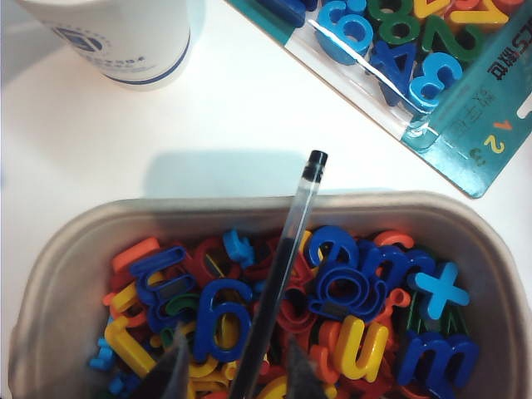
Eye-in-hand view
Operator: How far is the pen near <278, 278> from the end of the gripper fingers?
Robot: about 4.1 cm
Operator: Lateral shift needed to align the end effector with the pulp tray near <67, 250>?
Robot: 7.0 cm left
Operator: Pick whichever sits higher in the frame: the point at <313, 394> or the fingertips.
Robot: the fingertips
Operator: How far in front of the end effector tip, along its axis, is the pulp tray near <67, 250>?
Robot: about 5.0 cm
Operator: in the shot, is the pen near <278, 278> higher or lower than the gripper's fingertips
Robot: higher
